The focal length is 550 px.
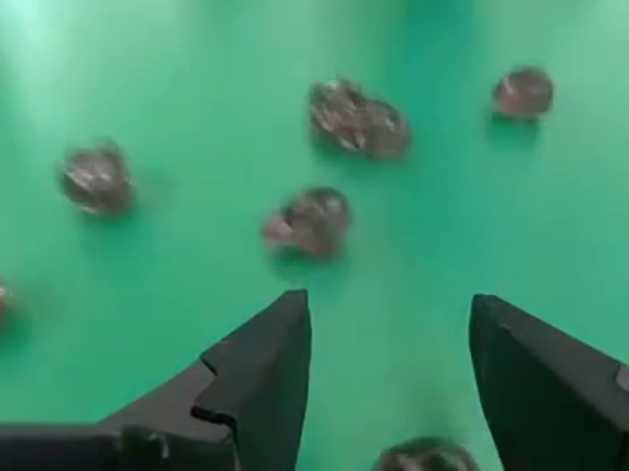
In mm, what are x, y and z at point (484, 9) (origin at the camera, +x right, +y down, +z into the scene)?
(83, -111, 262)

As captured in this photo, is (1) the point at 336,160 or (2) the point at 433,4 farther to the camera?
(2) the point at 433,4

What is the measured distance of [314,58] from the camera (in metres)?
0.236

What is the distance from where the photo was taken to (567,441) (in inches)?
2.65

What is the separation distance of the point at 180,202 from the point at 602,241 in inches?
5.25

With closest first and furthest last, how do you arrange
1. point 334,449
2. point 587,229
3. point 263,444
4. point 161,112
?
point 263,444
point 334,449
point 587,229
point 161,112

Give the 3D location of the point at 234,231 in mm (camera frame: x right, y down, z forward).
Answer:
(-24, -1, 171)

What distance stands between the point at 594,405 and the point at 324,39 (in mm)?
217

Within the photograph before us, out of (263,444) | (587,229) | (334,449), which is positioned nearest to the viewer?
(263,444)

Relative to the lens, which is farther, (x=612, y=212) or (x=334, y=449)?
(x=612, y=212)

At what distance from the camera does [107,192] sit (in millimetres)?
173

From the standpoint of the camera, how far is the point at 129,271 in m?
0.162

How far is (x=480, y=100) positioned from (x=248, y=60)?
100mm

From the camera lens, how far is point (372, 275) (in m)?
0.158

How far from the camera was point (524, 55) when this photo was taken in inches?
9.20

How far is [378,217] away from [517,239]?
43mm

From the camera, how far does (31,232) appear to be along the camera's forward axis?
17.4 centimetres

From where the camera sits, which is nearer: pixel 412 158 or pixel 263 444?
pixel 263 444

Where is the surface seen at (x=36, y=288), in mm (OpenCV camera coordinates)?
(-79, 15, 159)

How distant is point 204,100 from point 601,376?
184mm

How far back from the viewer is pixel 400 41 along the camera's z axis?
244 mm

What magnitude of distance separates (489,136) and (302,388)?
0.444 ft

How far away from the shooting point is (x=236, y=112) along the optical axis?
212mm
